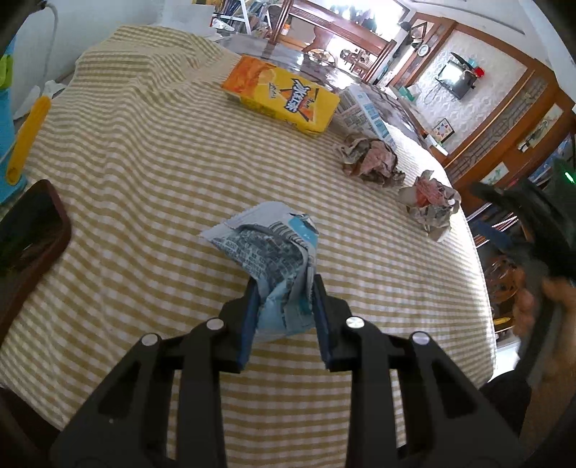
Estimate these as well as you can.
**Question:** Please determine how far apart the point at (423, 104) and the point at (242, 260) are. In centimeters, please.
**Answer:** 397.6 centimeters

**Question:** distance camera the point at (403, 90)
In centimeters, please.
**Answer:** 301.1 centimeters

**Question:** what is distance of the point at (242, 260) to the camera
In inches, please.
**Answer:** 4.0 inches

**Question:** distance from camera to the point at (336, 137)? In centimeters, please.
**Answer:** 29.4 centimeters

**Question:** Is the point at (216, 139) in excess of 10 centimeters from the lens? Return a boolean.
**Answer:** true

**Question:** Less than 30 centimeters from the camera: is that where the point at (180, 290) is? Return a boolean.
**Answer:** true

